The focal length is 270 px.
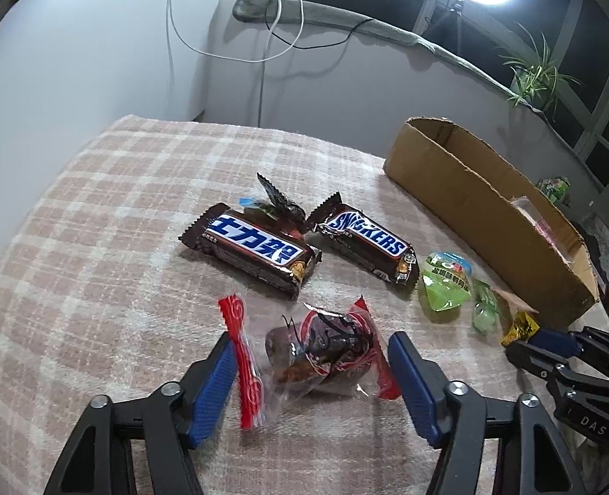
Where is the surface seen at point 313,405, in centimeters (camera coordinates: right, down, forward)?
(0.4, 7.0, 10.3)

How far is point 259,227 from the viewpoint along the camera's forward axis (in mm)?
147

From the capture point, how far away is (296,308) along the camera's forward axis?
13.9cm

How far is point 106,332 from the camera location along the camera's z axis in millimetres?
101

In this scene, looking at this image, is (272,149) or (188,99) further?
(188,99)

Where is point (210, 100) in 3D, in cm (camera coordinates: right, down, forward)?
(-24.6, -38.4, 58.7)

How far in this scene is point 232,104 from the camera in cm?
59.7

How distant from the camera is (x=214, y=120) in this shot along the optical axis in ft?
2.061

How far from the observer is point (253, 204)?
6.17 inches

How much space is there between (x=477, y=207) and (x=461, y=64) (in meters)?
0.563

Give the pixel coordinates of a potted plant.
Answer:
[535,79]

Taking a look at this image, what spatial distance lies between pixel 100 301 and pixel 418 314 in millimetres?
188

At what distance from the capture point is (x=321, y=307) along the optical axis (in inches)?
5.61

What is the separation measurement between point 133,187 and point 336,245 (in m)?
0.160

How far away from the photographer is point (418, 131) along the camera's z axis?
20.7cm

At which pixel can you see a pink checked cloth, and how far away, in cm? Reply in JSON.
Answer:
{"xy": [103, 220], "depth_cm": 14.6}

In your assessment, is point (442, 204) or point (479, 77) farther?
point (479, 77)

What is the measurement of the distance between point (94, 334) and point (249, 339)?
0.274 feet

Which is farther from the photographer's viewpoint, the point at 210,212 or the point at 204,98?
the point at 204,98
